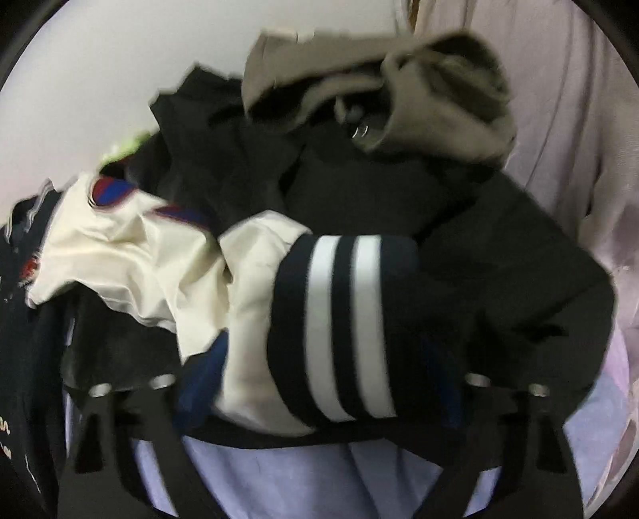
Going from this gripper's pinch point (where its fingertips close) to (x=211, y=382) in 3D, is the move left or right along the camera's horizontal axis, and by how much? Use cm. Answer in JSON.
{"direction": "left", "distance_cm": 4.5}

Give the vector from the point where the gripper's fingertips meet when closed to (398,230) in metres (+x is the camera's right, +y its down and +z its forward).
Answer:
(0.048, -0.060, 0.022)

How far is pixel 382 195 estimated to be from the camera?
15.8 cm

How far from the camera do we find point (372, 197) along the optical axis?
0.520ft

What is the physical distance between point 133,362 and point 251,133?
0.243 meters

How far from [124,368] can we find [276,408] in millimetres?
160

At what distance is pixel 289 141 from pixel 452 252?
0.539 ft

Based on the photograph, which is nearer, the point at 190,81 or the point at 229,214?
the point at 229,214

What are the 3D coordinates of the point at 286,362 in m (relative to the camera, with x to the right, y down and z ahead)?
(-0.015, 0.040, 0.097)

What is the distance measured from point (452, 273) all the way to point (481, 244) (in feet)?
0.119

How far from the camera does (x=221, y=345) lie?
0.320 ft

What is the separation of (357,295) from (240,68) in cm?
69.1

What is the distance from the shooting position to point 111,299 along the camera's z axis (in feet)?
0.539

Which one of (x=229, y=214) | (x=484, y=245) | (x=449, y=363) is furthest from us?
(x=229, y=214)

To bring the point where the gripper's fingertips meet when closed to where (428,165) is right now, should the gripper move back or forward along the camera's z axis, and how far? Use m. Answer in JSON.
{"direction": "forward", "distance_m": 0.031}

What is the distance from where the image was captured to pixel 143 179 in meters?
0.293

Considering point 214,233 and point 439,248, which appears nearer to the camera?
point 439,248

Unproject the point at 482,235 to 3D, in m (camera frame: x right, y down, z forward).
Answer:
(0.112, -0.022, 0.146)

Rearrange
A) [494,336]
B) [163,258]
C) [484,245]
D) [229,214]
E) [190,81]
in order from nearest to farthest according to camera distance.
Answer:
[494,336], [484,245], [163,258], [229,214], [190,81]

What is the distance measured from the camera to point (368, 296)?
0.308 feet

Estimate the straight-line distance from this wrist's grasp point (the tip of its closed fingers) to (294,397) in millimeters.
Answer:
41

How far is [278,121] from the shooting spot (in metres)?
0.211

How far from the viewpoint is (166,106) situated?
0.785 feet

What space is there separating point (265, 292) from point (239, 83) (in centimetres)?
32.3

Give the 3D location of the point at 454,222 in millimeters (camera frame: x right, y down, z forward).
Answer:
(94, -31, 155)

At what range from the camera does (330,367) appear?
0.303 feet

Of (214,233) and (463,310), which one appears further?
(214,233)
